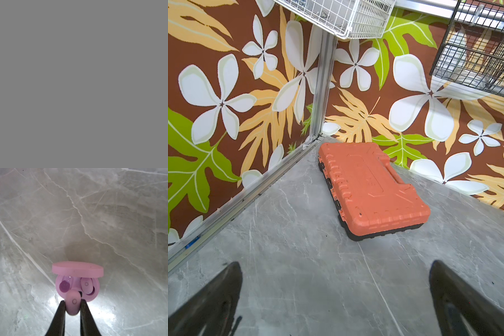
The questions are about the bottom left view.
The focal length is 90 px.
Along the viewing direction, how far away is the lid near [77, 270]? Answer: approx. 9 centimetres
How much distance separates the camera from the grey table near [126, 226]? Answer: approx. 14 centimetres
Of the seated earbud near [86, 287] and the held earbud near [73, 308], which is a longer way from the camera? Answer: the seated earbud
